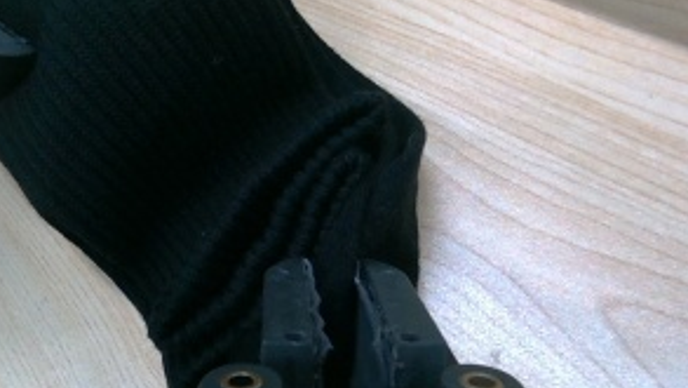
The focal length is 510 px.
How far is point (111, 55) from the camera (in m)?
0.103
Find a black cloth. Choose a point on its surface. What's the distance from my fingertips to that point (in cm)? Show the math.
Where the fingertips would meet: at (325, 297), depth ≈ 11.2 cm
Black cloth: at (207, 151), depth ≈ 10.6 cm
Ahead = object depth − fingertip depth = 10.6 − 11.2 = -0.6 cm
Right of the fingertips ≈ -2.5 cm
Down from the fingertips ≈ -3.1 cm
Total distance = √(ahead² + right² + down²) = √((-0.6)² + (-2.5)² + (-3.1)²) = 4.0 cm
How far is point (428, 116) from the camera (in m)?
0.143
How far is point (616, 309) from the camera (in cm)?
11.2
